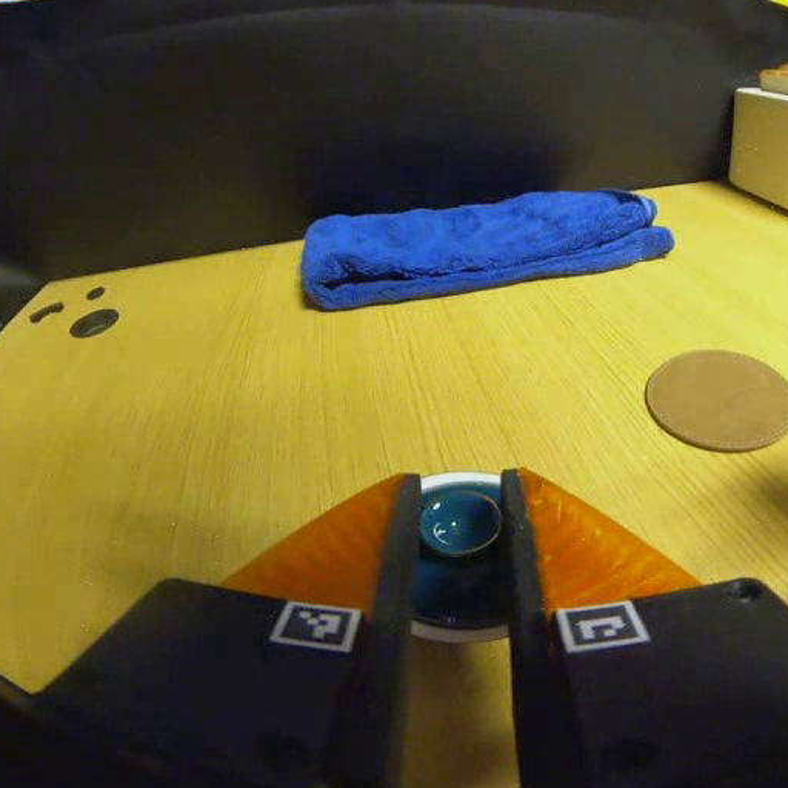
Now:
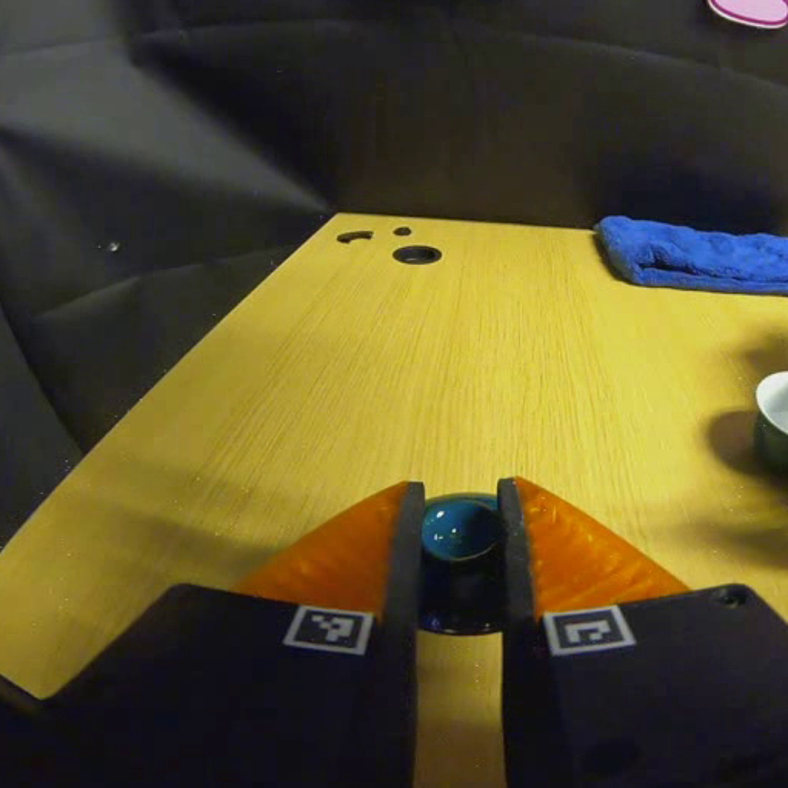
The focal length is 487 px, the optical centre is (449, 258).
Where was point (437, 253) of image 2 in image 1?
[116, 315]
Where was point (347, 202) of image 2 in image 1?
[52, 270]
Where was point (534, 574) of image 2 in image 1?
on the gripper
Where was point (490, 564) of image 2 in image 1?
on the gripper
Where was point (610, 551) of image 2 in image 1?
on the gripper
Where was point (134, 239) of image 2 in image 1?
out of view
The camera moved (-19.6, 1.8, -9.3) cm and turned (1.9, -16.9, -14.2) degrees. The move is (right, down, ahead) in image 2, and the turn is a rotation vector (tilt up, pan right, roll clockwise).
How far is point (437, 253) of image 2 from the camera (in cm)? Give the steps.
Match in image 1: (116, 315)
Lens distortion: too large to triangulate
Estimated depth ≈ 56.0 cm
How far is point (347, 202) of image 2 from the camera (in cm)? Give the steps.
Match in image 1: (52, 270)
Lens distortion: too large to triangulate
Estimated depth ≈ 64.9 cm
